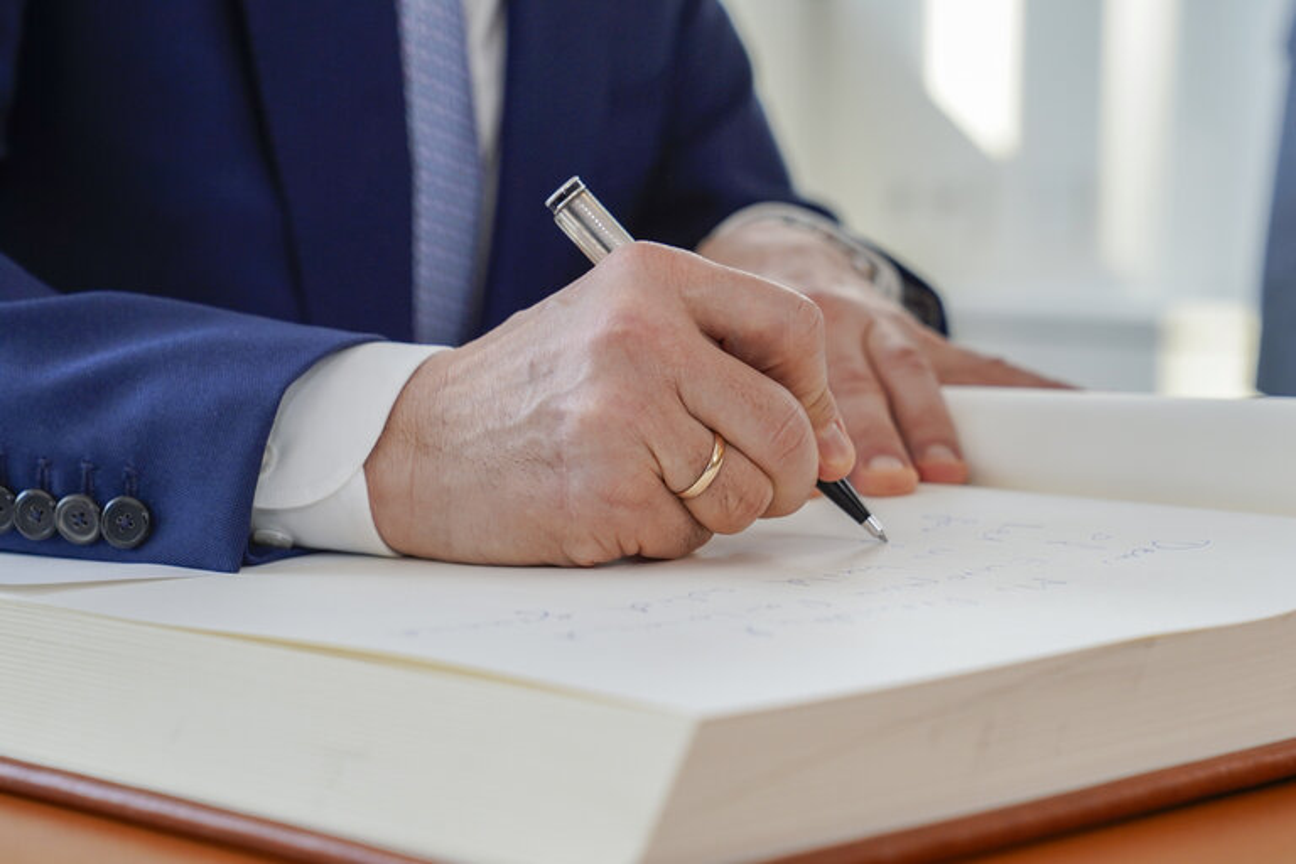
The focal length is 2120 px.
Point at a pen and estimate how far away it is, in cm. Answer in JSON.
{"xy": [603, 242], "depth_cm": 56.5}
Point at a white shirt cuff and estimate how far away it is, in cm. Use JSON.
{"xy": [331, 449], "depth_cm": 53.6}
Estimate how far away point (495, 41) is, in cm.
80.2
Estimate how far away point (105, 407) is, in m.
0.54
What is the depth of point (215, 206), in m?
0.69
